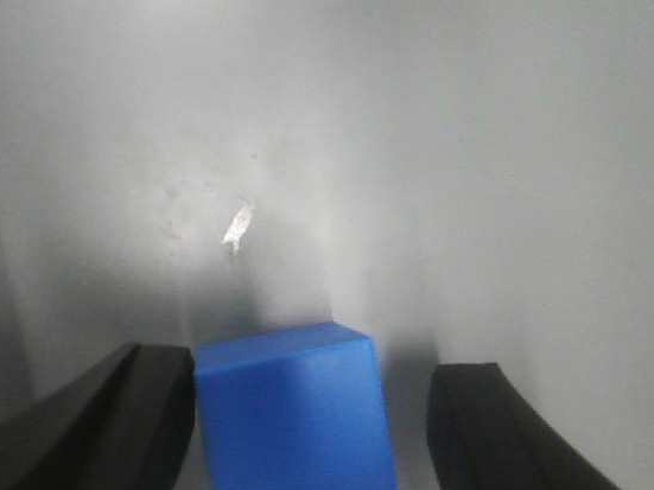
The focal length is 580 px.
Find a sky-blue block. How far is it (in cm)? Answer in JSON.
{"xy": [298, 451], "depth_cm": 11.1}
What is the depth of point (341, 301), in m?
0.15
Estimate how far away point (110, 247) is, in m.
0.14
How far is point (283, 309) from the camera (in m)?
0.14
